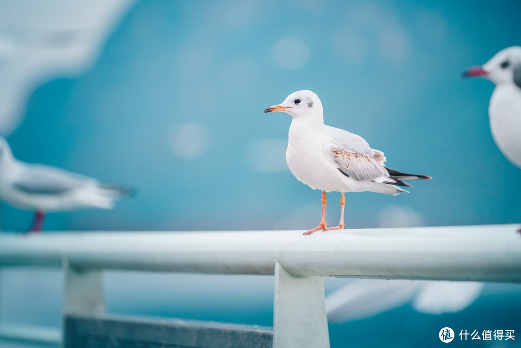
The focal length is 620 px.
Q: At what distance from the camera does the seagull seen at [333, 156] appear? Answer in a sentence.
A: From the lens, the seagull seen at [333, 156] is about 47.7 inches away.
